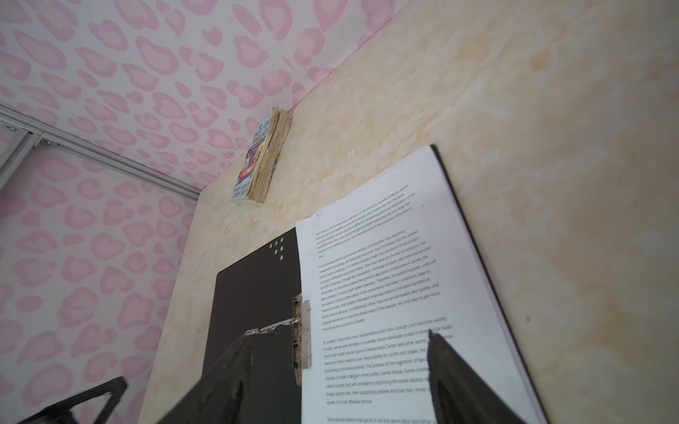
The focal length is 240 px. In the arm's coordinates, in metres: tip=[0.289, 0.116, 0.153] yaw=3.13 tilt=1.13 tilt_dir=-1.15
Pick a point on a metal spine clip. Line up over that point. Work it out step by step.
Metal spine clip: at (301, 330)
Going straight down, the gripper lands at: (455, 347)
Offset right in the image ≈ -0.180 m
Offset up in the image ≈ 0.019 m
Image right, in the arm's axes = (cos(yaw), sin(yaw)) = (cos(3.13), sin(3.13)) = (-1.000, 0.012)
Image up, in the arm's axes = (-sin(yaw), cos(yaw)) = (-0.012, -1.000)
Move = offset right · image right + offset up · image up = -0.180 · (-1.000, 0.012) + 0.019 · (-0.012, -1.000) = (0.180, -0.021) m
Target = tip + move = (0.289, 0.116) + (0.180, -0.021) = (0.469, 0.095) m
Length of the move = √(0.180² + (-0.021)²) = 0.181 m
Lined up before the move (within 0.02 m)? 0.181 ≥ 0.02, so no
